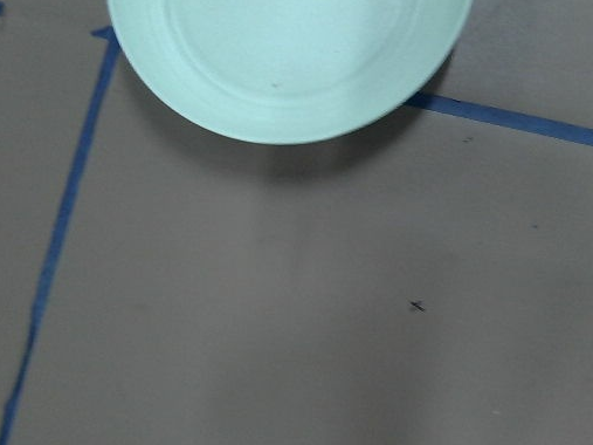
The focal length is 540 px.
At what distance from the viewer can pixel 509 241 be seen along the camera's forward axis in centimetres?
32.4

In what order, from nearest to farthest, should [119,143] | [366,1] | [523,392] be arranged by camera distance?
[523,392] → [366,1] → [119,143]

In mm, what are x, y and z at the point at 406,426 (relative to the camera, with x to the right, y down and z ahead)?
(66, 123, 323)

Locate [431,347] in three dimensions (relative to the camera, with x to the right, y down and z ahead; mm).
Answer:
(82, 76, 325)

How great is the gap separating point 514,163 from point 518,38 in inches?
3.09

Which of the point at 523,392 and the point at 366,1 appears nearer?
the point at 523,392

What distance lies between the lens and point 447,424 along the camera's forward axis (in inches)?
12.59

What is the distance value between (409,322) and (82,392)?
0.217 m

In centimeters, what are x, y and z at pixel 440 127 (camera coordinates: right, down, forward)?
(9.0, -6.0, 33.6)

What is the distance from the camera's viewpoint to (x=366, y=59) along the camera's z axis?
33.8 centimetres

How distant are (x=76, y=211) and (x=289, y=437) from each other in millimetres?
204

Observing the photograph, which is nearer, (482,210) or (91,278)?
(482,210)

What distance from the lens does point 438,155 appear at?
335 mm

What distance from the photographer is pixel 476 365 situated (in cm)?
32.0

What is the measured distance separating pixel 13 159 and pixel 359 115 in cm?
24.1

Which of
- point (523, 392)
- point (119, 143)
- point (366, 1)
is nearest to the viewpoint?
point (523, 392)

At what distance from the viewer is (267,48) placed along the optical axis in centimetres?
35.0

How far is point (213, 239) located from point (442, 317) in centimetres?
15.3

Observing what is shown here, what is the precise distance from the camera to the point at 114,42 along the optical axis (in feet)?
1.230

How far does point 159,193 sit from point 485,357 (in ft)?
0.757

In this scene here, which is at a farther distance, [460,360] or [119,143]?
[119,143]

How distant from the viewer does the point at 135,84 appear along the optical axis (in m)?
0.370

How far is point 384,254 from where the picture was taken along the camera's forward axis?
1.098ft
